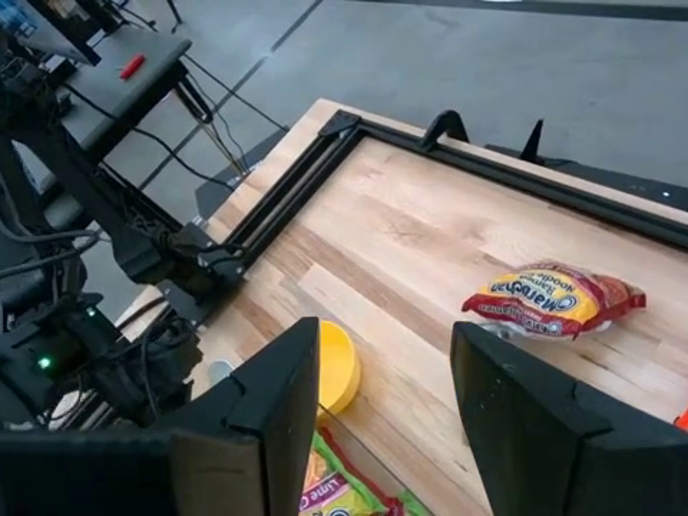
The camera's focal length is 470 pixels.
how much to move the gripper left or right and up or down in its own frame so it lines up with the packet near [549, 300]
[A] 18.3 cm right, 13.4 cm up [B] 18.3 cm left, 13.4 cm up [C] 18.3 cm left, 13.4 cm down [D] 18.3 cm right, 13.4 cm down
[D] 18.3 cm right, 13.4 cm down
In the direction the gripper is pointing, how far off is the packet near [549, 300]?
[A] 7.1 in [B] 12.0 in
[B] 12.0 in
